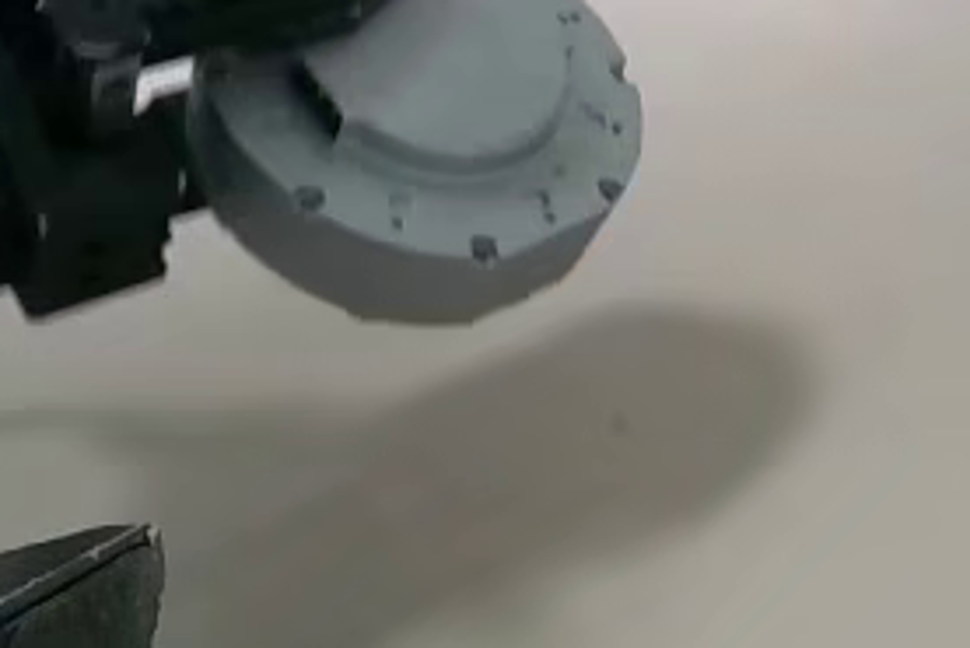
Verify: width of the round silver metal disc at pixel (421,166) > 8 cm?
no

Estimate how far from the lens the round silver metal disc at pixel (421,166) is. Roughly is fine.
roughly 25 cm

